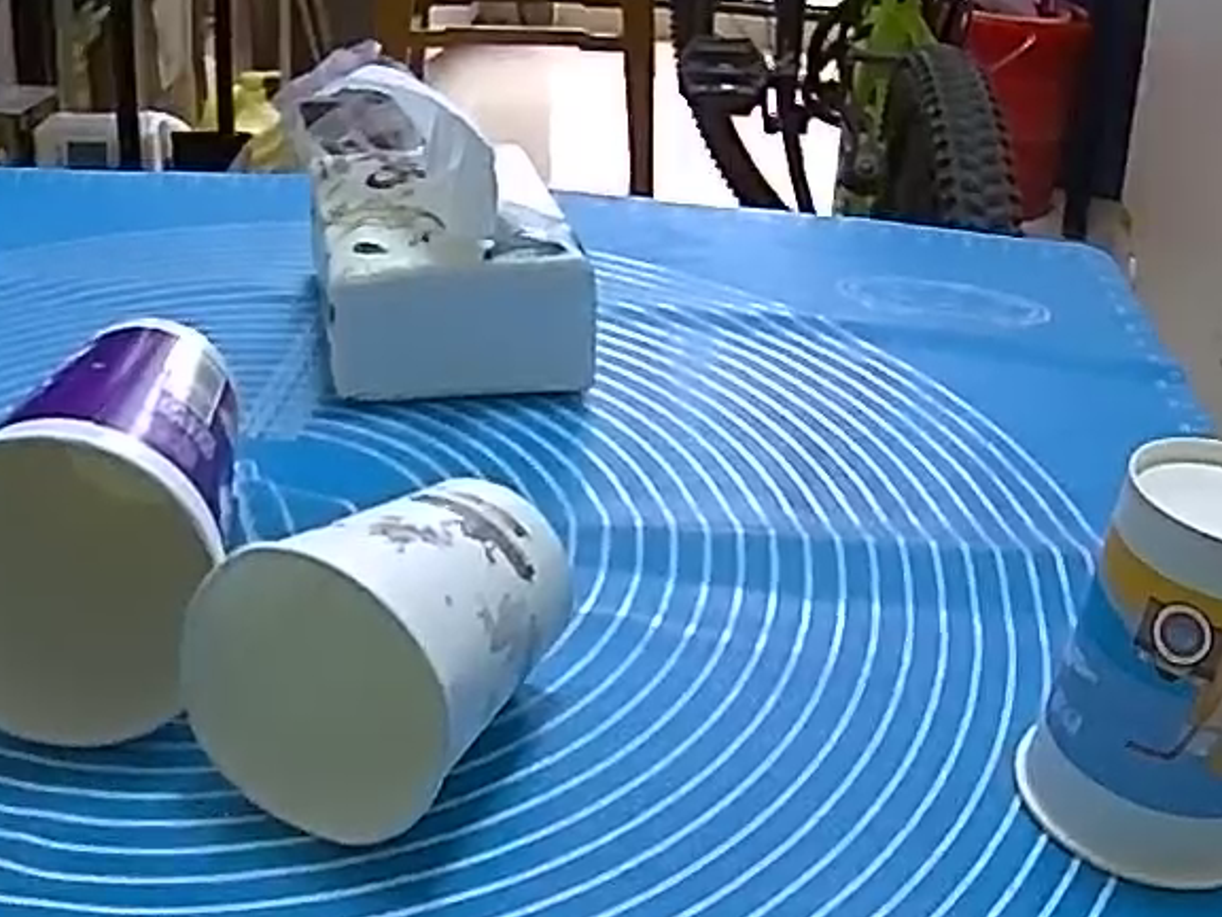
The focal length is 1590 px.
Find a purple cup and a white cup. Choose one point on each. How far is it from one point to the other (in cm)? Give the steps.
Purple cup: at (73, 565), depth ≈ 35.4 cm
White cup: at (365, 652), depth ≈ 32.2 cm
Gap across the image ≈ 6.9 cm
Depth gap = 35.4 - 32.2 = 3.2 cm
Straight-line distance = √(gap across the image² + depth gap²) = √(6.9² + 3.2²) = 7.6 cm
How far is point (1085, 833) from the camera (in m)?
0.334
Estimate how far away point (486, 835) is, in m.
0.352
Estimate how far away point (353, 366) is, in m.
0.524
